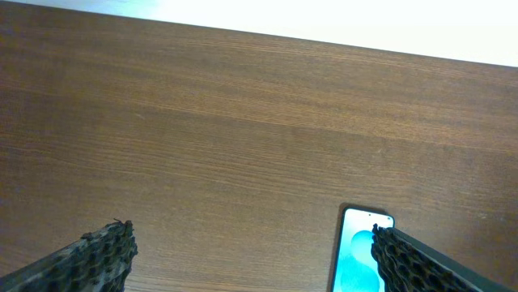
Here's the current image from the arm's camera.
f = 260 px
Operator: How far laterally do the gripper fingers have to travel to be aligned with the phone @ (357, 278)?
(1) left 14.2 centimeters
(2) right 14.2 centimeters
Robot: (2) right 14.2 centimeters
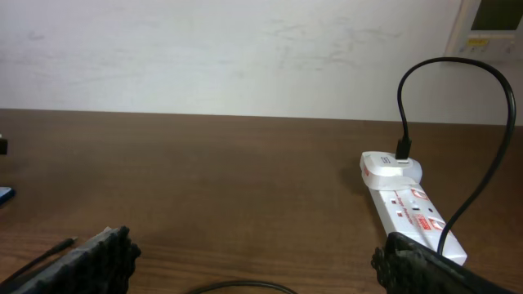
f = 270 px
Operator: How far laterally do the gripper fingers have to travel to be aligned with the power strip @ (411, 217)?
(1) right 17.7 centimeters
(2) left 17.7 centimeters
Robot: (1) right 17.7 centimeters
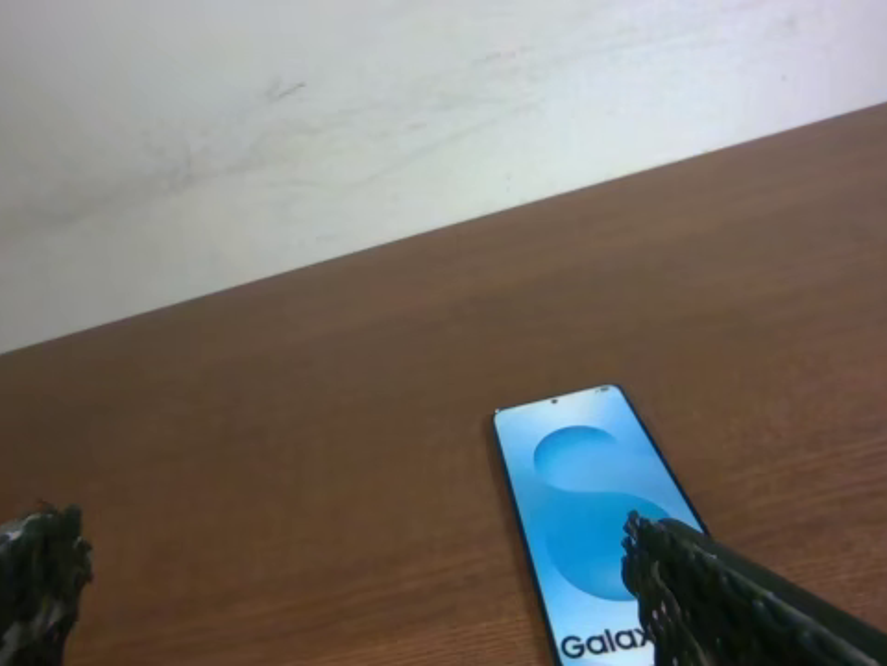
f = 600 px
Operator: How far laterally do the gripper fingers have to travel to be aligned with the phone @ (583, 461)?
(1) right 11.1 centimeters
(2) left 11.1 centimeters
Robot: (1) right 11.1 centimeters
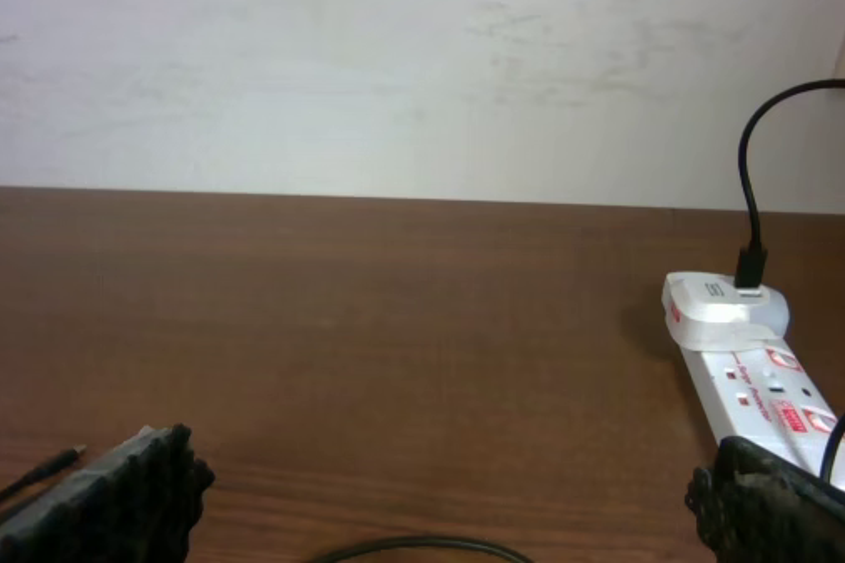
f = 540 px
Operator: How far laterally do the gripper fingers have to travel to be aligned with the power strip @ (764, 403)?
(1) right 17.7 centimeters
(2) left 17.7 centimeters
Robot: (1) right 17.7 centimeters
